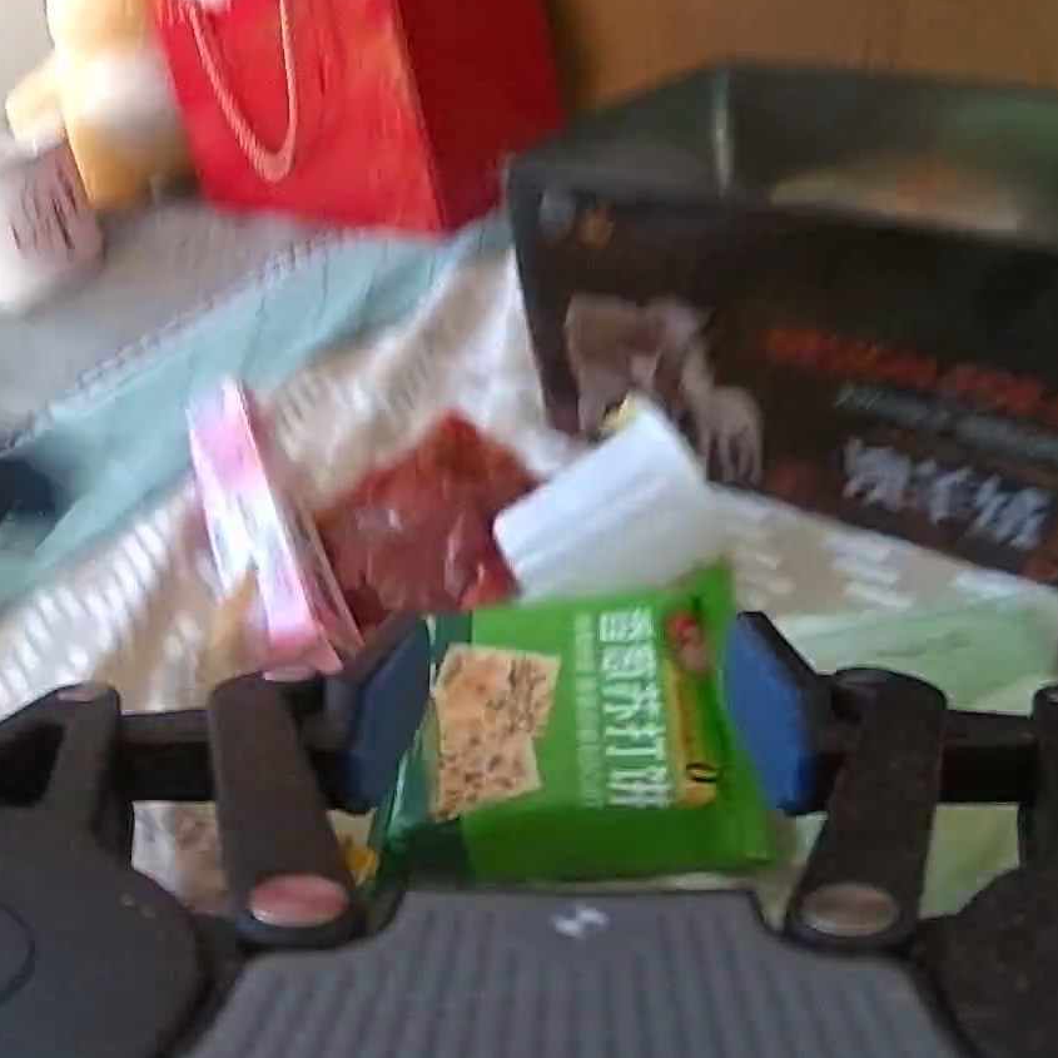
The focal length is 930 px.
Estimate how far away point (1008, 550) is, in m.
0.197
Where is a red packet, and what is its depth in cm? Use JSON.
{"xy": [426, 517], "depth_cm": 24.5}
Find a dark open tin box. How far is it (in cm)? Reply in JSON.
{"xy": [922, 346], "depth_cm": 18.7}
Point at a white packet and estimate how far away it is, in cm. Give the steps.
Pixel: (607, 502)
Edges: (514, 574), (697, 467)
Apparent size = sqrt((697 - 514)^2 + (574 - 467)^2) = 212 px
True size ≈ 4.7 cm
Distance from the camera = focal length * true size / apparent size = 930 * 4.7 / 212 = 20.6 cm
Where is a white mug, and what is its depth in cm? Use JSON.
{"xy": [20, 220], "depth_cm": 44.3}
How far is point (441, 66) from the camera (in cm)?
39.6
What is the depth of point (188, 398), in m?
0.331
